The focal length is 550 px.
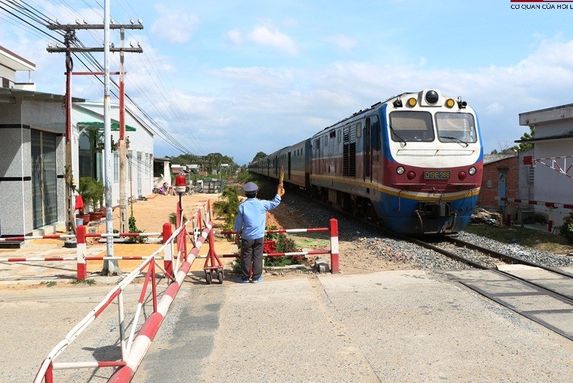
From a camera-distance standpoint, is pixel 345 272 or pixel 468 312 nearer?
pixel 468 312

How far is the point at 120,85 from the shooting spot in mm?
14473

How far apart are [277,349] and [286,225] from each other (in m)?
13.5

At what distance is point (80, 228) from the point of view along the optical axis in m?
9.12

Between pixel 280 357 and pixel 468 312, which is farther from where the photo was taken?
pixel 468 312

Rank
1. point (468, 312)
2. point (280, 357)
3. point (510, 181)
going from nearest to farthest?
point (280, 357) < point (468, 312) < point (510, 181)

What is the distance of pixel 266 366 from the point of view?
16.7 ft

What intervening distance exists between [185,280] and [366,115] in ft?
23.0

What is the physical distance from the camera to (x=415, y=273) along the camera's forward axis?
8.91 metres

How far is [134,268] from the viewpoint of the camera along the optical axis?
419 inches

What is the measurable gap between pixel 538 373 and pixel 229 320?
3.41 meters

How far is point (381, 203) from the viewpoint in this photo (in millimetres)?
12660

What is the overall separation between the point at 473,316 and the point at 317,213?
47.6 feet

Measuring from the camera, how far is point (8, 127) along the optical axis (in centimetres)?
1285

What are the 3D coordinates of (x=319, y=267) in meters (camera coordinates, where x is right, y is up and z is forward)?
(0.56, -1.28, 9.33)

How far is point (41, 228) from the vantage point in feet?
47.9

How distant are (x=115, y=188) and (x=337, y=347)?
2177 centimetres

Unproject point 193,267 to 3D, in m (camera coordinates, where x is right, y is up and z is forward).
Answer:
(-1.76, -1.42, 10.47)

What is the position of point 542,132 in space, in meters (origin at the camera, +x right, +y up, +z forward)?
(8.05, 1.86, 17.35)

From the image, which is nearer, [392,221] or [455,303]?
[455,303]

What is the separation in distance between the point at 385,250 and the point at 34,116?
9047 mm

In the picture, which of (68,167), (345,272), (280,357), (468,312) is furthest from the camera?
(68,167)

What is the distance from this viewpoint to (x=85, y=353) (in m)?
5.57
